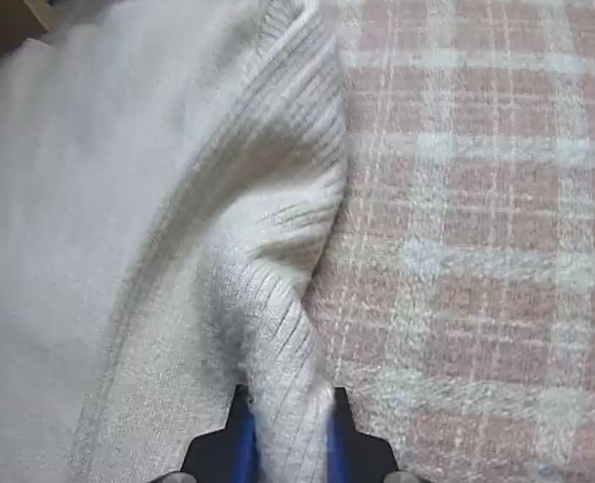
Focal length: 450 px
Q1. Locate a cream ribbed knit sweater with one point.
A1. (x=86, y=206)

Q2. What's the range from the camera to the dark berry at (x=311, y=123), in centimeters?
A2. not in the image

